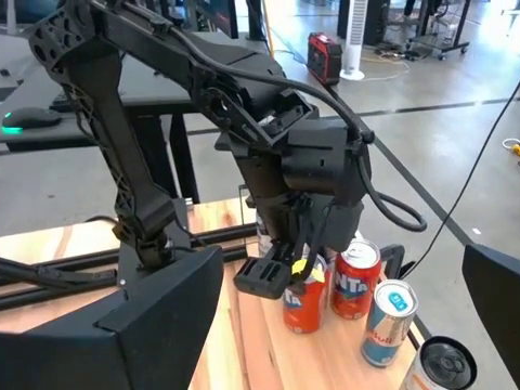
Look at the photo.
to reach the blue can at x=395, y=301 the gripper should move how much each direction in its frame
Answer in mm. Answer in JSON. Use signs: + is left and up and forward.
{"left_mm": -86, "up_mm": -208, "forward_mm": 250}
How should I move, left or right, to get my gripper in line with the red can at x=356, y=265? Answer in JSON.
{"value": "right"}
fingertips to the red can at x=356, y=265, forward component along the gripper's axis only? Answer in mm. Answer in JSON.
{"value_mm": 311}
